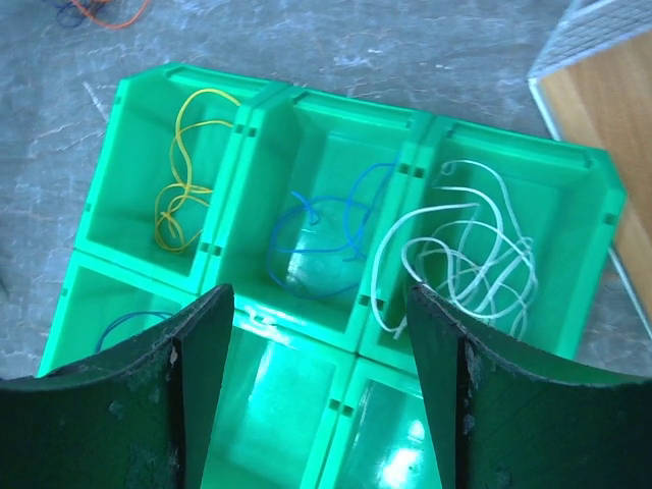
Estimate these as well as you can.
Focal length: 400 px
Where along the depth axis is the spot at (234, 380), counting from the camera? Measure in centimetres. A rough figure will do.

about 36 cm

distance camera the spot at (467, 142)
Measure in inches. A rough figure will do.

about 11 in

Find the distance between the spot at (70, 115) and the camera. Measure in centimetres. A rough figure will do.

about 42 cm

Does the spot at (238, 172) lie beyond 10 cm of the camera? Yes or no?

yes

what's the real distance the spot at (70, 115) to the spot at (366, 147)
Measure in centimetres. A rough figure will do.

about 33 cm

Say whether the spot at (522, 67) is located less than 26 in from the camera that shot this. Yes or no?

yes

